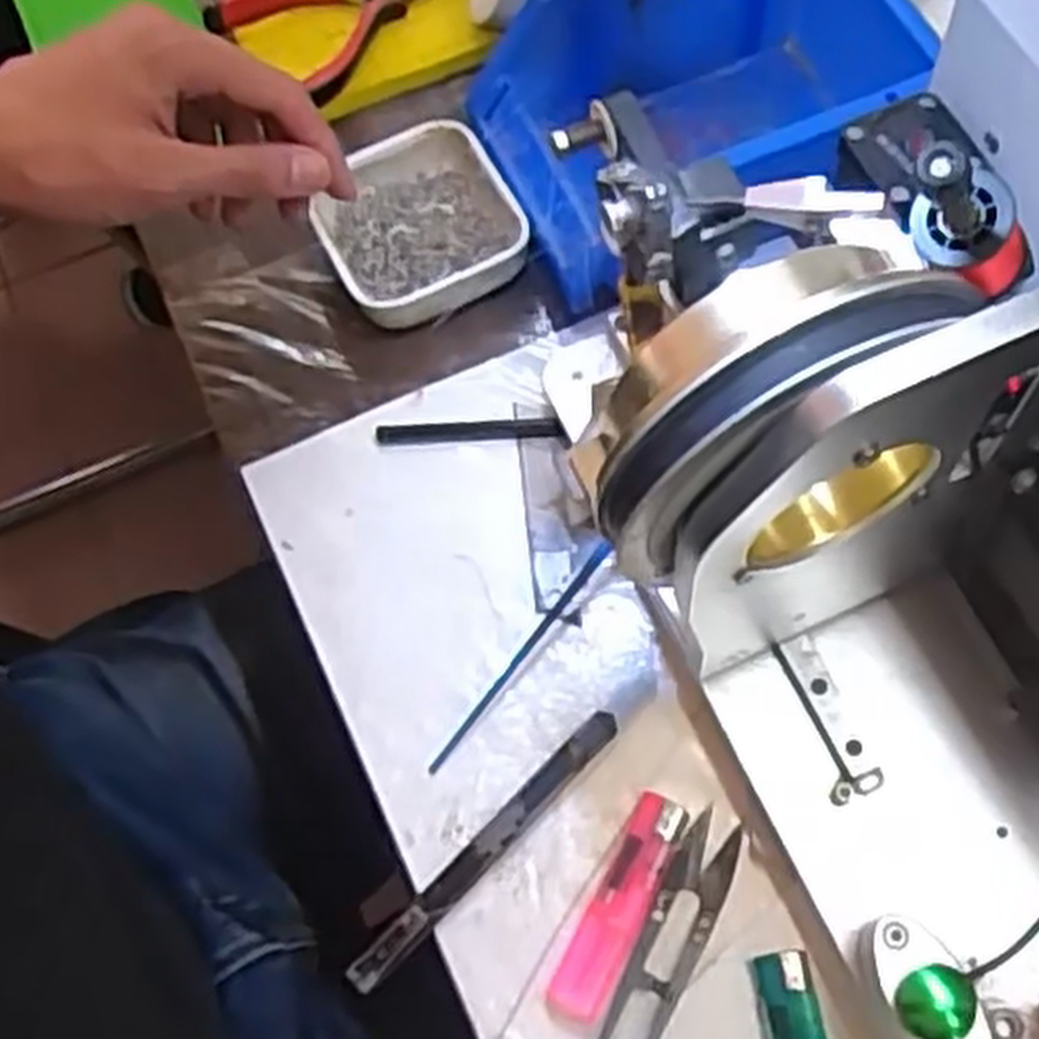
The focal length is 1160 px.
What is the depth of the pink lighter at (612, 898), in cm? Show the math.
Opposite edges: (664, 796), (567, 1021)
True size across the line of sight: about 8.8 cm
Size in the image = sqrt((664 - 567)^2 + (1021 - 796)^2) = 245 px
Distance = focal length * true size / size in the image = 1160 * 8.8 / 245 = 41.7 cm
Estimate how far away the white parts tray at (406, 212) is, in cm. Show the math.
Opposite edges: (335, 273), (505, 181)
True size across the line of sight: about 8.6 cm
Size in the image = sqrt((505 - 335)^2 + (273 - 181)^2) = 193 px
Distance = focal length * true size / size in the image = 1160 * 8.6 / 193 = 51.7 cm
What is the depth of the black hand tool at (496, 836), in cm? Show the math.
Opposite edges: (613, 714), (352, 987)
True size across the line of sight: about 13.8 cm
Size in the image = sqrt((613 - 352)^2 + (987 - 714)^2) = 378 px
Distance = focal length * true size / size in the image = 1160 * 13.8 / 378 = 42.3 cm
